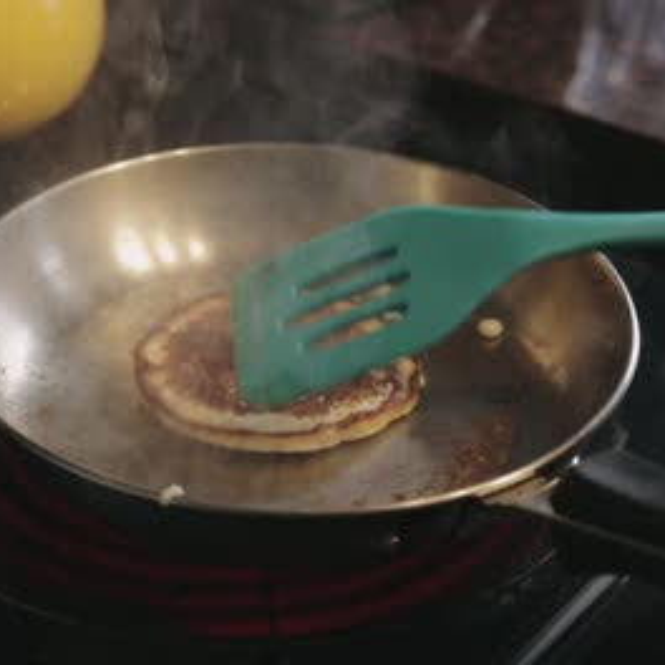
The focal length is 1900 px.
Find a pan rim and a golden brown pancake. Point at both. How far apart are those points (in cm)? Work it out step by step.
Pan rim: pixel (293, 510), depth ≈ 57.6 cm
Golden brown pancake: pixel (240, 426), depth ≈ 67.4 cm
Difference across the image ≈ 2.8 cm
Depth difference = 67.4 - 57.6 = 9.8 cm
Distance = √(difference across the image² + depth difference²) = √(2.8² + 9.8²) = 10.2 cm
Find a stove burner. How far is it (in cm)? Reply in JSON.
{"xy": [117, 565], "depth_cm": 63.1}
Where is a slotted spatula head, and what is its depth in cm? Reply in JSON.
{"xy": [363, 298], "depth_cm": 72.6}
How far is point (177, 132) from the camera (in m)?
0.865
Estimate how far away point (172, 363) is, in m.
0.711
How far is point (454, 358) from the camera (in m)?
0.735
